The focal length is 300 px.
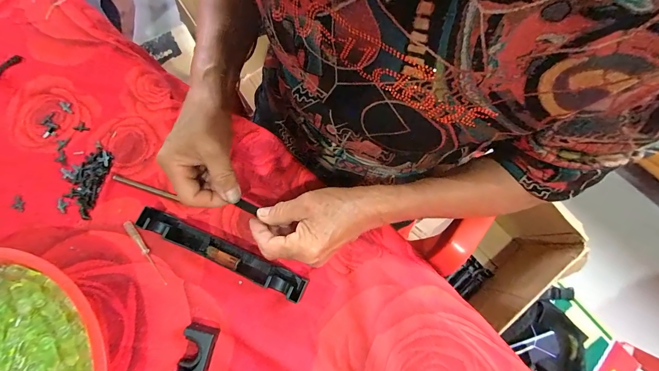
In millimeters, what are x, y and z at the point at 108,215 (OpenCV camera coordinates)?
(-261, 36, 353)

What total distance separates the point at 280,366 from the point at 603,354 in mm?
828

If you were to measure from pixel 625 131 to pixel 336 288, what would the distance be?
0.27 meters

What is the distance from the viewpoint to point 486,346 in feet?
1.05

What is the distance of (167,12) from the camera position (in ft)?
3.35

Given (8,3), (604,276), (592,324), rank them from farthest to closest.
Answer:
1. (604,276)
2. (592,324)
3. (8,3)

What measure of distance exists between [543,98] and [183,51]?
2.790 ft

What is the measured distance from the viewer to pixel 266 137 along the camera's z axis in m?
0.43

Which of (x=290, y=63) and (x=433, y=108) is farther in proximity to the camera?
(x=290, y=63)

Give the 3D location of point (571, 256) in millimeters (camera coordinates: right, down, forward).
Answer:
(521, 152, 643)

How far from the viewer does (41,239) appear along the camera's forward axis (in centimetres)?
34.2

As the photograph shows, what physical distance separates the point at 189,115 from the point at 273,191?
0.13 meters

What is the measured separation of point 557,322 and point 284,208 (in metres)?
0.78

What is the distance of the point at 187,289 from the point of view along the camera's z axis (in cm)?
31.8

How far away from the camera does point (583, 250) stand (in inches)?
25.25

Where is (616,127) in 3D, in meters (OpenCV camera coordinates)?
(0.181, -0.036, 0.189)

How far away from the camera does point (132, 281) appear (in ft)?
1.07

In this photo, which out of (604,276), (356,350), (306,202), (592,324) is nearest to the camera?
(306,202)

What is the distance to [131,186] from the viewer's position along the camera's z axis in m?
0.36

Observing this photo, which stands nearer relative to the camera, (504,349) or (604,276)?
(504,349)

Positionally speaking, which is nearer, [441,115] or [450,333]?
[441,115]

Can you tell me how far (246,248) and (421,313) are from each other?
20.3 cm

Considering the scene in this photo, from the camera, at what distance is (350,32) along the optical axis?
8.09 inches
